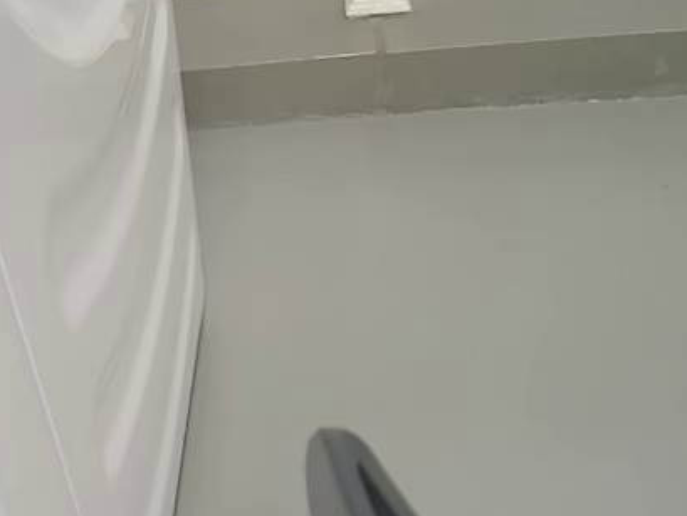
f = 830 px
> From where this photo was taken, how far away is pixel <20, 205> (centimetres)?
26.1 centimetres
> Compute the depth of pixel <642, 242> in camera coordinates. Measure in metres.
0.851 metres
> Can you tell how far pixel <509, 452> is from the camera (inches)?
24.8 inches
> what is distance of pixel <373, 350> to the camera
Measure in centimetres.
72.1 centimetres
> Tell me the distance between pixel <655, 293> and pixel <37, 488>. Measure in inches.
25.0 inches
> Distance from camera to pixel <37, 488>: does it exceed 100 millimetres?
Yep
